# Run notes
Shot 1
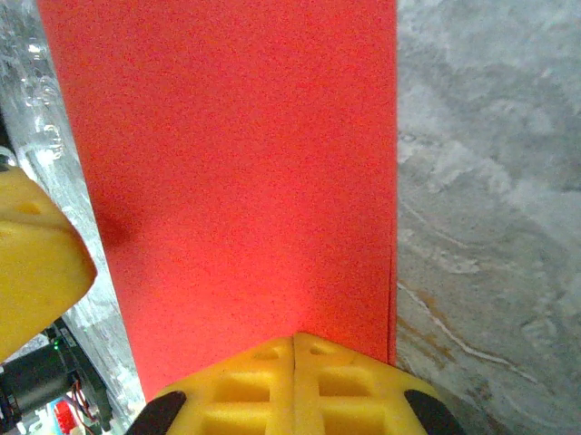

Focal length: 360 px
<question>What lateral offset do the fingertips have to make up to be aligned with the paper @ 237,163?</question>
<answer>left by 0.014 m</answer>
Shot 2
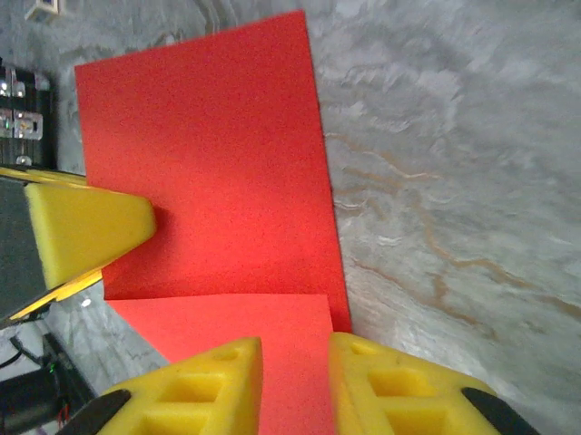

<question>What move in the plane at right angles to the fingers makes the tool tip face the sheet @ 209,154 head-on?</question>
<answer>left by 0.033 m, up by 0.035 m</answer>
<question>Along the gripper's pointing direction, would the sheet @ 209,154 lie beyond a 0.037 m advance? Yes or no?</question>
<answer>yes</answer>
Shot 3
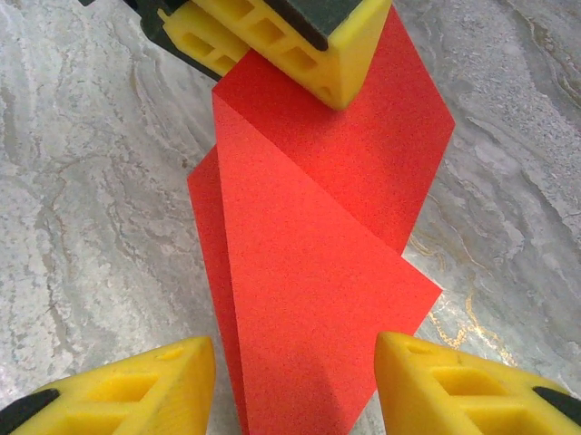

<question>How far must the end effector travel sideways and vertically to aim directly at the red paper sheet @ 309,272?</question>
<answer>right by 0.005 m, up by 0.008 m</answer>
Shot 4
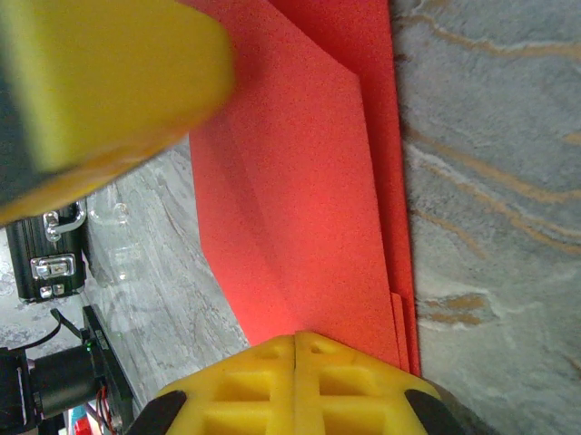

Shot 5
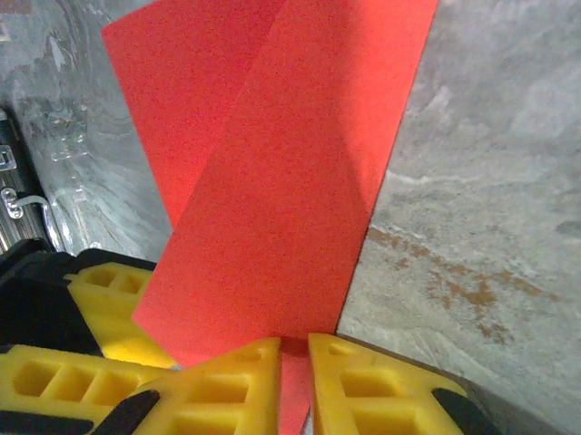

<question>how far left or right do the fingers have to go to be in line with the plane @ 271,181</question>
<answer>left by 0.006 m</answer>
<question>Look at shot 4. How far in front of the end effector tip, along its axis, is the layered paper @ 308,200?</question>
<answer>0.009 m</answer>
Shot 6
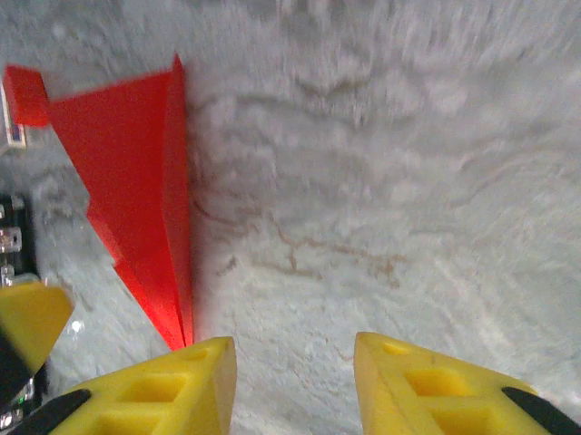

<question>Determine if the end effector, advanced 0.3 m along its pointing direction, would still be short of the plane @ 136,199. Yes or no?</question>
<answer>no</answer>
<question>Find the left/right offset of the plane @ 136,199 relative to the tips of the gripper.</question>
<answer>left by 0.096 m</answer>
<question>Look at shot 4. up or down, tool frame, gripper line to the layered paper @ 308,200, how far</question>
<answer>up by 0.039 m</answer>
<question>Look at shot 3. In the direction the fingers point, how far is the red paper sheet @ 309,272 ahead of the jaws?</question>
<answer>0.025 m</answer>
